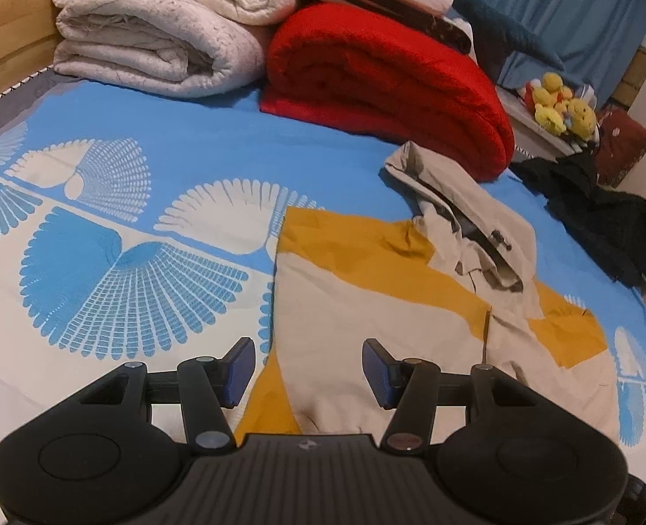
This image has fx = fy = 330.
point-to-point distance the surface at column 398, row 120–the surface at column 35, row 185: 66 centimetres
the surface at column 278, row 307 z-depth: 32 centimetres
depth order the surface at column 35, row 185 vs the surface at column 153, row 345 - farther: the surface at column 35, row 185
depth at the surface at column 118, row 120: 47 centimetres
